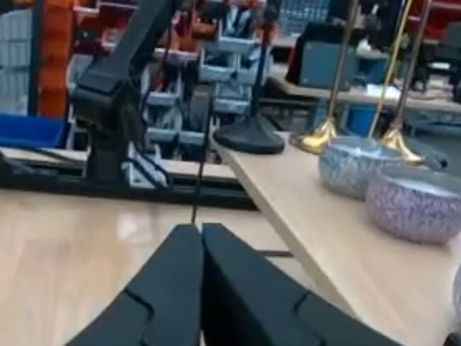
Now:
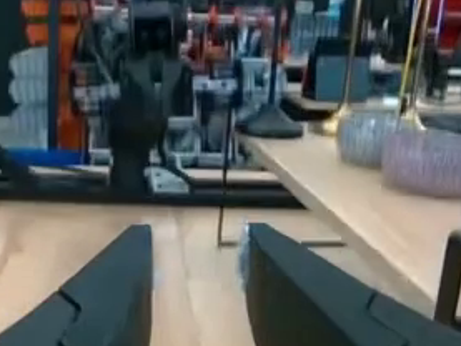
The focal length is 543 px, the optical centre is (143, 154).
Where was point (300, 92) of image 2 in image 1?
[285, 75]
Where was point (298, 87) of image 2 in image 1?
[284, 69]
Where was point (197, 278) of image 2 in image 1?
hidden
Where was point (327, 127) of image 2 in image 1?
[309, 142]
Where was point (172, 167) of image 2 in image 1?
[150, 160]
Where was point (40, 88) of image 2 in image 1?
[23, 53]
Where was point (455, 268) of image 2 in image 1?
out of view
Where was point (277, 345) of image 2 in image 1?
on the gripper
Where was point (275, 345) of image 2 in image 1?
on the gripper
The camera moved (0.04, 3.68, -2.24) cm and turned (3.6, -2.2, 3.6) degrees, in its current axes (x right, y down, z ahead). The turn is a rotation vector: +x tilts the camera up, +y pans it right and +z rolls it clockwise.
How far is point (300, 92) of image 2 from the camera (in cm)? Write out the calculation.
In image 1: (285, 75)
Lens distortion: small
With the camera's turn undone = (285, 75) rotated by (-3.6, 2.2, -3.6) degrees = (302, 99)
Parallax in y = 99 - 92 = 7 px, too small to triangulate
Depth ≈ 238.0 cm
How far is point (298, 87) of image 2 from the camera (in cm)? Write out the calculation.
In image 1: (284, 69)
Lens distortion: small
With the camera's turn undone = (284, 69) rotated by (-3.6, 2.2, -3.6) degrees = (301, 94)
Parallax in y = 94 - 87 = 7 px, too small to triangulate
Depth ≈ 244.4 cm
